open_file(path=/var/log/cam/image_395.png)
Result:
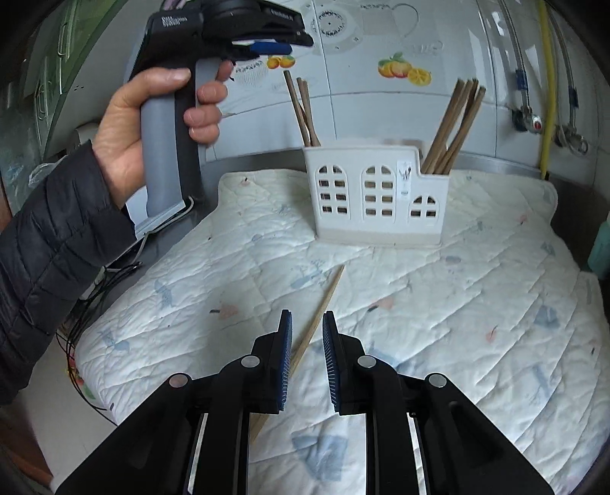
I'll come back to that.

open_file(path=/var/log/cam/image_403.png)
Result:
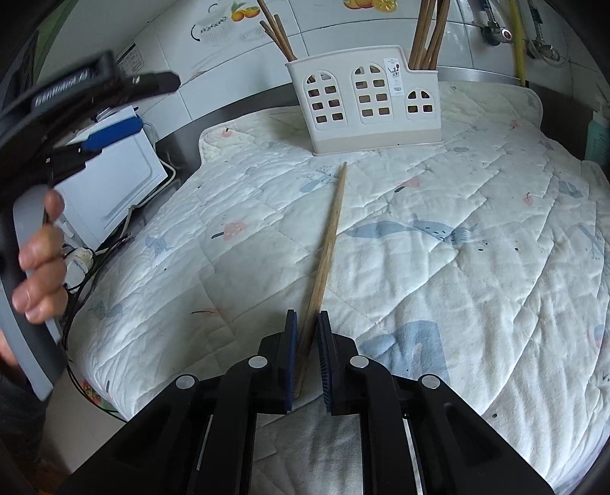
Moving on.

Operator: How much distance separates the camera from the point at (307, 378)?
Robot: Around 11 cm.
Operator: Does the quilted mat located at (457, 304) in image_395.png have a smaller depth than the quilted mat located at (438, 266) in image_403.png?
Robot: Nope.
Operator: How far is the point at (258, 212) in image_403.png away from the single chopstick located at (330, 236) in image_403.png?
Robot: Around 10 cm.
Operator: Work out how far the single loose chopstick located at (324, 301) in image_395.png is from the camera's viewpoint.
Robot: Around 26 cm.
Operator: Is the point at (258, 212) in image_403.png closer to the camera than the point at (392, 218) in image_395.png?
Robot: Yep.
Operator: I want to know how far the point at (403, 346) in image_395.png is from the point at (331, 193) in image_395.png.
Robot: Around 21 cm.
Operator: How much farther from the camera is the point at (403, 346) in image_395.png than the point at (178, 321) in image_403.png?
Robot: 3 cm.
